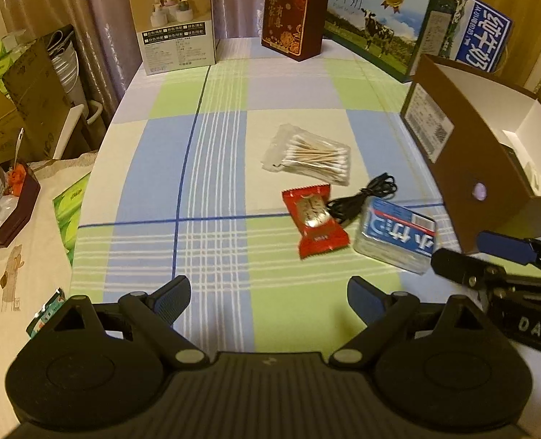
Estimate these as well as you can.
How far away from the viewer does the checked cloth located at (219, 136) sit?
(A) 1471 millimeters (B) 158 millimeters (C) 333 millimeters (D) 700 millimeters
(C)

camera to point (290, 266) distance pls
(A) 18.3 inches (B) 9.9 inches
(B)

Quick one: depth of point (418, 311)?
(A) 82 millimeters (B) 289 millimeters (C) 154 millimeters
(A)

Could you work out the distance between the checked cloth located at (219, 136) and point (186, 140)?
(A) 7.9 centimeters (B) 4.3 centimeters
(B)

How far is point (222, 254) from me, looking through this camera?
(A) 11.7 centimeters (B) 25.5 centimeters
(B)

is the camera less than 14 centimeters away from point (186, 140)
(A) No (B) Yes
(A)

